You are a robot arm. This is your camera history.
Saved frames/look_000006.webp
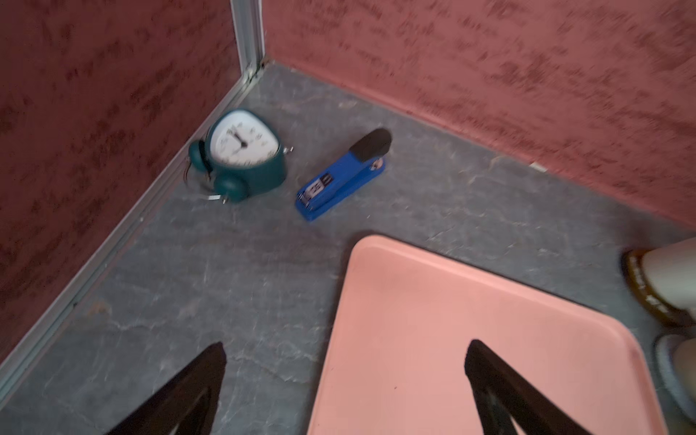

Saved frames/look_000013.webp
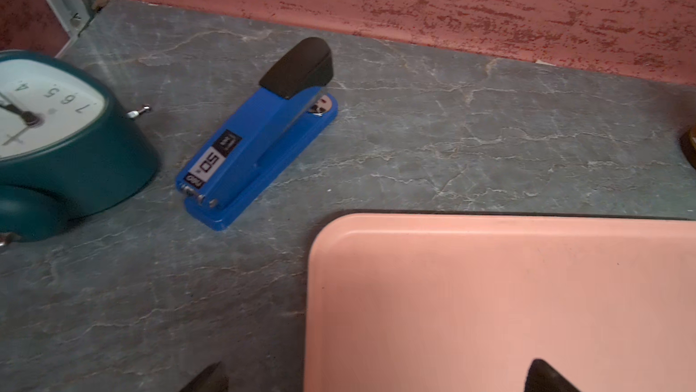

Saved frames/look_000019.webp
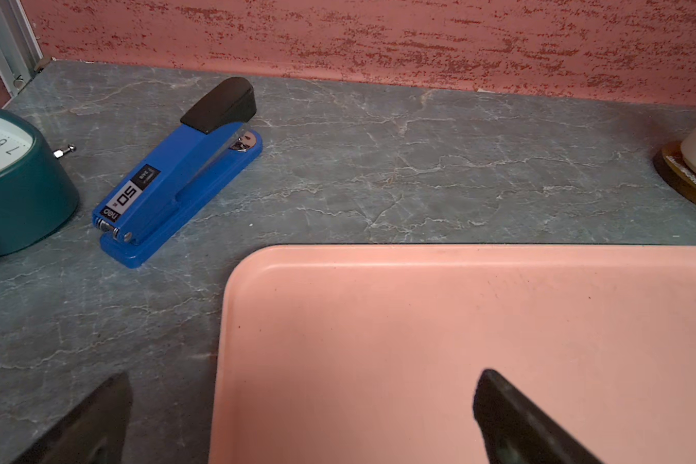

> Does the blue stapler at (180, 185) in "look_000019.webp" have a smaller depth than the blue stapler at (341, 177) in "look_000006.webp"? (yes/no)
yes
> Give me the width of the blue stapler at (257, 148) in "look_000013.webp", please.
2.0 inches
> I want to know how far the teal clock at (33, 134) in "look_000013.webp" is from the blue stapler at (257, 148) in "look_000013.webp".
4.4 inches
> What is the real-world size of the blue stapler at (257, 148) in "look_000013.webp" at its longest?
5.8 inches
